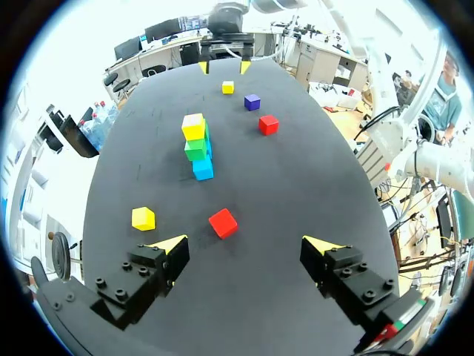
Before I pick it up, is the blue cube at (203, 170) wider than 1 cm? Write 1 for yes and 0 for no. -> 1
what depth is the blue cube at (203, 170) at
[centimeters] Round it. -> The camera is 25 cm from the blue cube at (203, 170).
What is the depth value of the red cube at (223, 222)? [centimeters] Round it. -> 21 cm, roughly.
